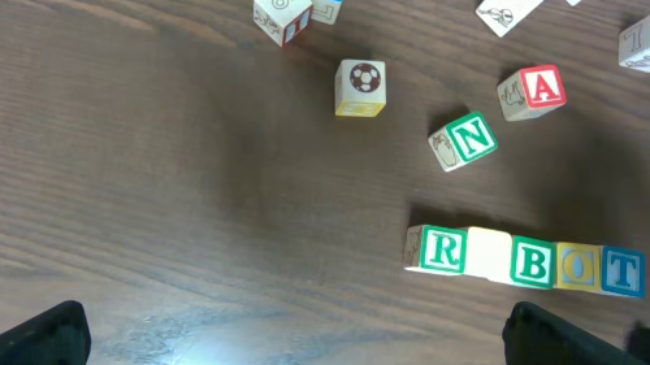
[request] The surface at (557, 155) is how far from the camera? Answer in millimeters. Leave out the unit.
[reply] 333
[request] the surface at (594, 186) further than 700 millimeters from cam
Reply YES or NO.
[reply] NO
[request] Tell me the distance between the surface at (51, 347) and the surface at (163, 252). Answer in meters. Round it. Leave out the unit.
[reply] 0.20
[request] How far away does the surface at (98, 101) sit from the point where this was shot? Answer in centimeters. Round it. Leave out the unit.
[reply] 28
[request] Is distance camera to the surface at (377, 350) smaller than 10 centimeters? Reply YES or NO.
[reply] NO
